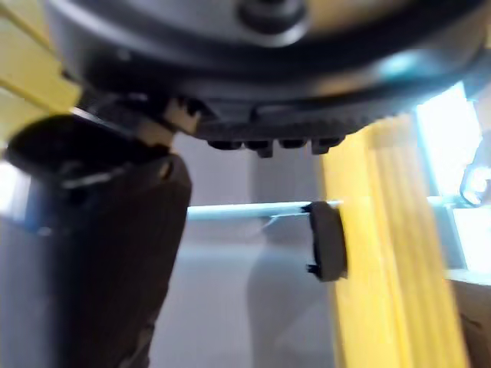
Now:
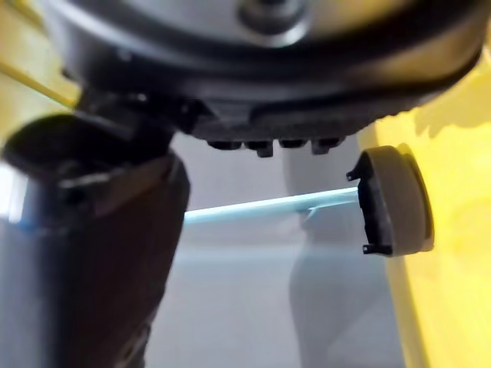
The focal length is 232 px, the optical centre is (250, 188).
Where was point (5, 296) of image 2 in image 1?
moved
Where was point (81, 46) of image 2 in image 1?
on the gripper
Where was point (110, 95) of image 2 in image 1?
on the gripper
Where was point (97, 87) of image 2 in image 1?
on the gripper
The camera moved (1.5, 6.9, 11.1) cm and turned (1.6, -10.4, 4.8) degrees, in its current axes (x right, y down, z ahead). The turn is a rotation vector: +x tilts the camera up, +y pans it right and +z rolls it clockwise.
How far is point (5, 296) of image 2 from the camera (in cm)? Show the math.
Match in image 1: it moved, so can't triangulate
Depth by eye: about 4.5 cm
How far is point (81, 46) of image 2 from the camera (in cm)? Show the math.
Match in image 1: it moves with the camera, so can't triangulate
Depth by eye: about 4.8 cm
